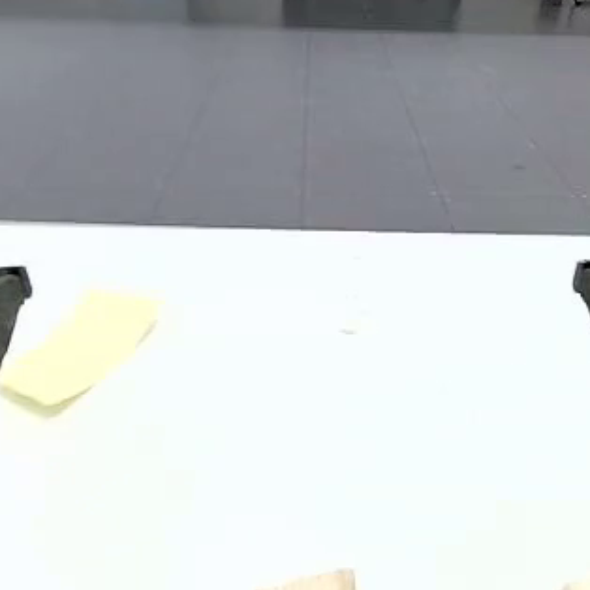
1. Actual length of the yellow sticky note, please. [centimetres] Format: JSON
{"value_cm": 8.6}
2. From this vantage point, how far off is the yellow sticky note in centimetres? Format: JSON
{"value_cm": 33.1}
